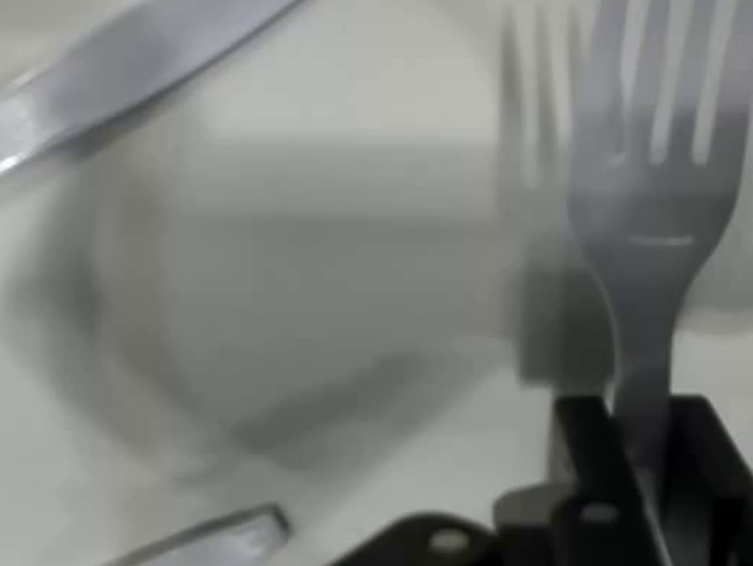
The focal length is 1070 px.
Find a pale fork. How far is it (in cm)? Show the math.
Position in the image: (650, 194)
Endpoints: (570, 186), (733, 210)
Size in the image = √((733 - 570)² + (210 - 186)²) = 165 px
Actual size ≈ 2.8 cm
Distance from the camera = focal length × actual size / size in the image = 1070 × 2.8 / 165 = 18.2 cm
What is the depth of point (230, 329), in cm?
19.1
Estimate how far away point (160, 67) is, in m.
0.17
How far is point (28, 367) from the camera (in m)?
0.19
